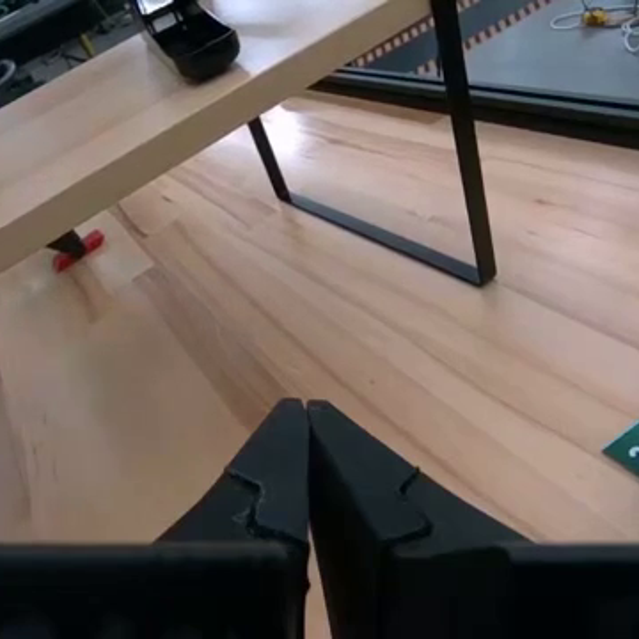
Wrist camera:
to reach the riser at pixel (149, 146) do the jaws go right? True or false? false
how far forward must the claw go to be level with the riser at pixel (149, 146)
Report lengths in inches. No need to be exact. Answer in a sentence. In the pointing direction, the distance still to close between the jaws and the riser at pixel (149, 146) is 4 inches.
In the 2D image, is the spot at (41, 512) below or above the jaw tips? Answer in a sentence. The spot at (41, 512) appears below the jaw tips in the 2D image.
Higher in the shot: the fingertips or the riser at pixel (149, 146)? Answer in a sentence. The riser at pixel (149, 146) is higher in the shot.
